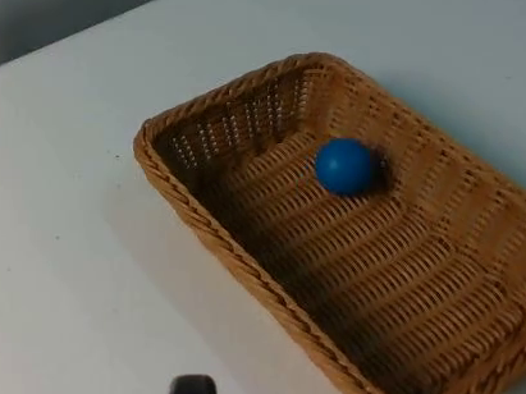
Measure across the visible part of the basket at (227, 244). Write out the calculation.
Actual span: about 30.1 cm
Opposite edges: (243, 75), (523, 377)
Span in the image = sqrt((523 - 243)^2 + (377 - 75)^2) = 412 px
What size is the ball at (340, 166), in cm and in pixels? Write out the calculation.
Actual span: about 4.5 cm
Opposite edges: (315, 166), (375, 166)
Span in the image = 375 - 315 = 60 px
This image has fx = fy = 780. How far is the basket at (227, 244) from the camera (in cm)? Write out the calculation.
Depth = focal length * actual span / span in the image = 780 * 30.1 / 412 = 57.0 cm
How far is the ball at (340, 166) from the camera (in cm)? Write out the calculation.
Depth = focal length * actual span / span in the image = 780 * 4.5 / 60 = 58.5 cm
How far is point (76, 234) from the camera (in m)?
0.602
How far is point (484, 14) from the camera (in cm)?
78.4
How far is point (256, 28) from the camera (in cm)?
77.8
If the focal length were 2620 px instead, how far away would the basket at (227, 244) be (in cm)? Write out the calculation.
Depth = focal length * actual span / span in the image = 2620 * 30.1 / 412 = 191.4 cm
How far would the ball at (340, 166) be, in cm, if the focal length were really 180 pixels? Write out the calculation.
Depth = focal length * actual span / span in the image = 180 * 4.5 / 60 = 13.5 cm
